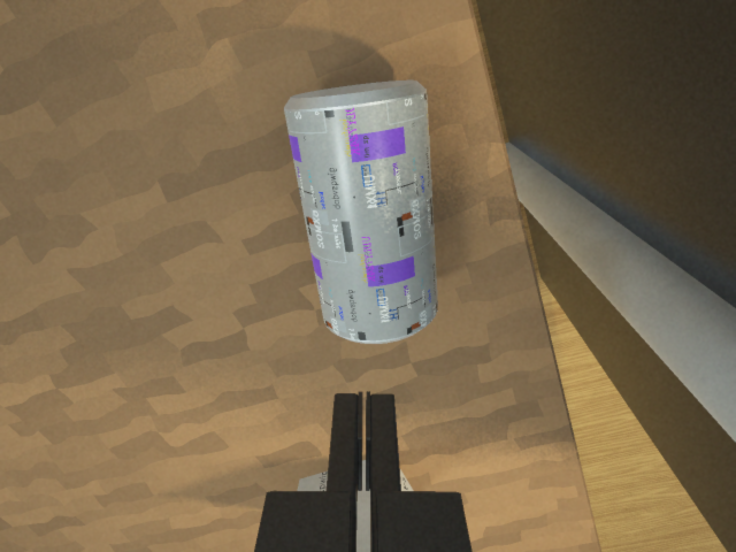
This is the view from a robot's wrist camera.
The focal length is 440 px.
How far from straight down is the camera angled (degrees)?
27
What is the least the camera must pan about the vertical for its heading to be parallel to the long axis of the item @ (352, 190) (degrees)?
11
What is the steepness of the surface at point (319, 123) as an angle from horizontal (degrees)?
25
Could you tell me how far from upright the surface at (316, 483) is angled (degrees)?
0
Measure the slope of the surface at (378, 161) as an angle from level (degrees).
16
